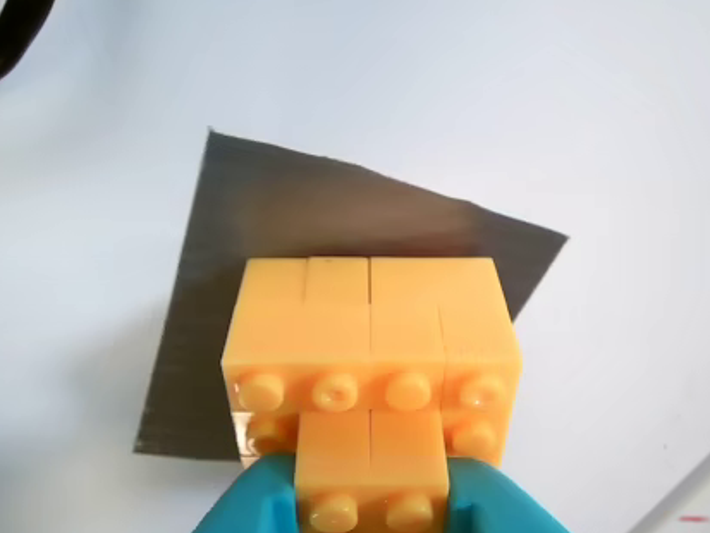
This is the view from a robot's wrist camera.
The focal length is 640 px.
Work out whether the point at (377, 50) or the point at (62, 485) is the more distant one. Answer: the point at (62, 485)
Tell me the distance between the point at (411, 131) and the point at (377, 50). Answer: 10 mm
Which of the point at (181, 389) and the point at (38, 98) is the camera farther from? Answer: the point at (181, 389)
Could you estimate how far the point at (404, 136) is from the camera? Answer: 77 mm
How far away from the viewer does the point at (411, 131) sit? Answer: 77 mm
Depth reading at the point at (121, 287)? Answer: 79 mm
